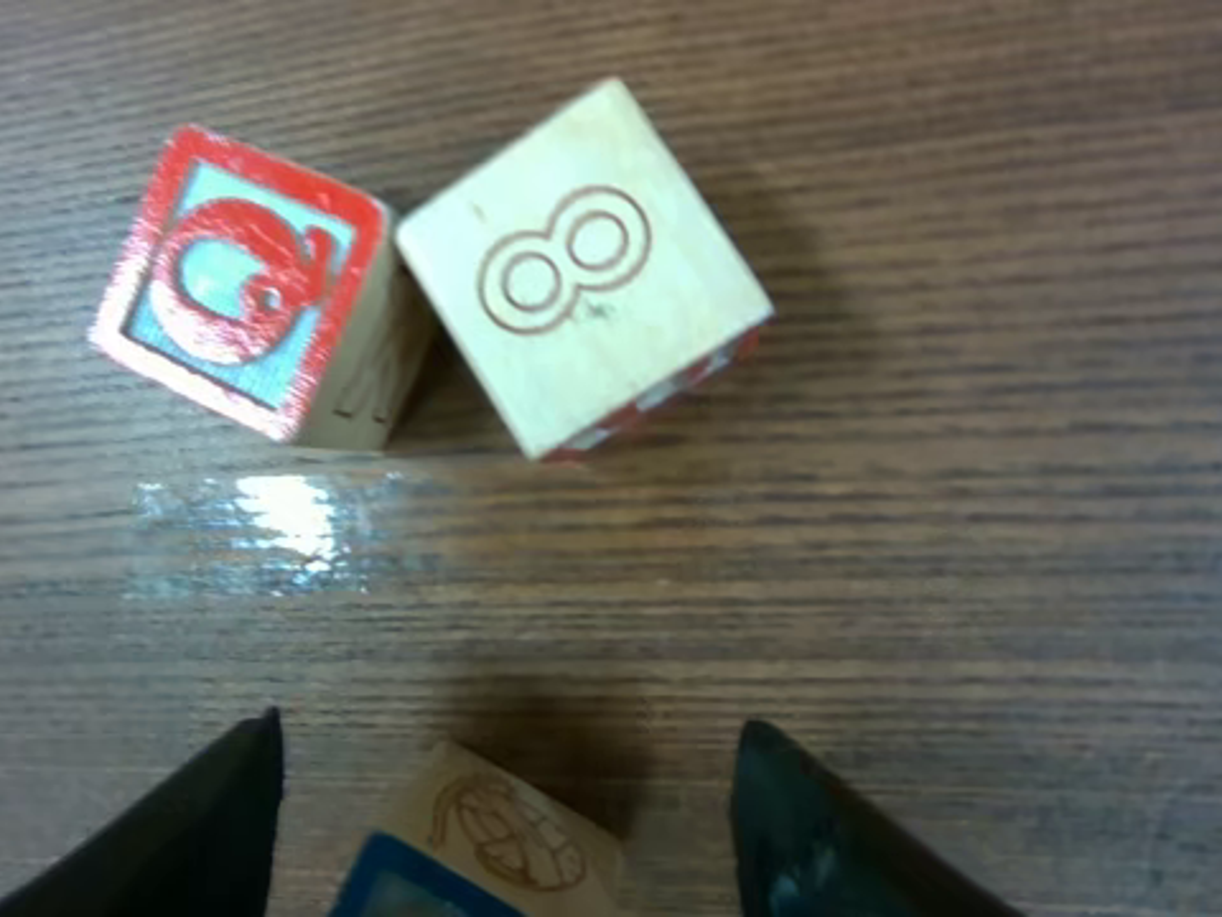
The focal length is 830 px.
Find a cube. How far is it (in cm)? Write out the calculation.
Pixel: (596, 294)
Edges: (465, 355), (701, 198)
Apparent size = sqrt((701 - 465)^2 + (355 - 198)^2) = 283 px
True size: about 2.9 cm
Distance = focal length * true size / apparent size = 830 * 2.9 / 283 = 8.5 cm
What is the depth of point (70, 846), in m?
0.131
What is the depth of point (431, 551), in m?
0.120
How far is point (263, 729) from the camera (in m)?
0.089
